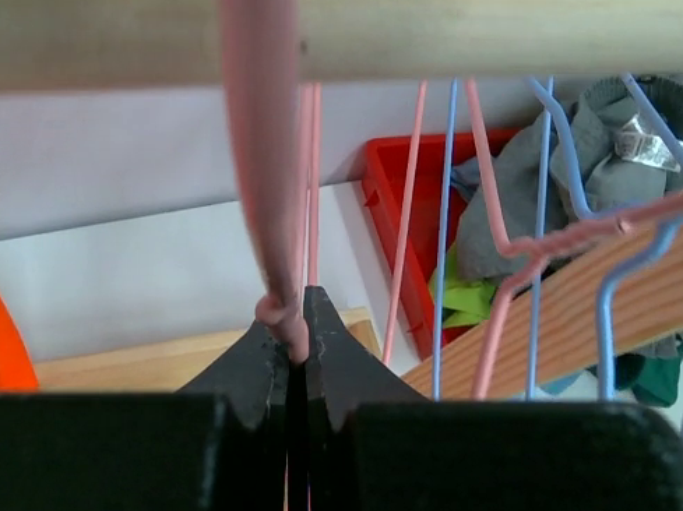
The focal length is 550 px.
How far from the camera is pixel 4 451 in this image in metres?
0.03

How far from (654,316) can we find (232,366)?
21.8 centimetres

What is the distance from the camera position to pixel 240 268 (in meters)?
0.64

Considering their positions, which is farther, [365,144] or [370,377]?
[365,144]

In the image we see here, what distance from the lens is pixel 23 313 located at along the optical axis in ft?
1.79

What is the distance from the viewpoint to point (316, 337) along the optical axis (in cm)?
10.5

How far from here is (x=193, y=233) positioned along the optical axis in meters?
0.64

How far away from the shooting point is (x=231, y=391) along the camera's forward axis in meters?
0.08

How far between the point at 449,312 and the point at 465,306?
0.069 ft

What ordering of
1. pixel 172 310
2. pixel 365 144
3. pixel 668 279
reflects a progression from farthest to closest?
pixel 365 144
pixel 172 310
pixel 668 279

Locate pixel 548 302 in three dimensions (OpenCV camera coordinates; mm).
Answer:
(112, 25, 308)

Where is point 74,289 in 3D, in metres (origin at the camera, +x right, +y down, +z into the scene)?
(-0.289, 0.037, 0.573)

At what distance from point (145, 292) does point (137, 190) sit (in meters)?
0.11

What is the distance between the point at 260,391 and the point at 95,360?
48.0cm

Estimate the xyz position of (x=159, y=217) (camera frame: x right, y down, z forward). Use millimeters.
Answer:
(-218, -46, 641)

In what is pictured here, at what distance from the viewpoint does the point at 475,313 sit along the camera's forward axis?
0.67 m

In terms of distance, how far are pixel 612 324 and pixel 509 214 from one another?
1.299 feet

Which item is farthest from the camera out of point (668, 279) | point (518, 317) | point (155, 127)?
point (155, 127)

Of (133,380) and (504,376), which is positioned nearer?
(504,376)

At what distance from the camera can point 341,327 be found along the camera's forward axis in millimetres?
112

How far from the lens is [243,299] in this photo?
0.63 m

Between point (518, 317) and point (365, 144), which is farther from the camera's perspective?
point (365, 144)

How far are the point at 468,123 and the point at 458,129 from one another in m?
0.01
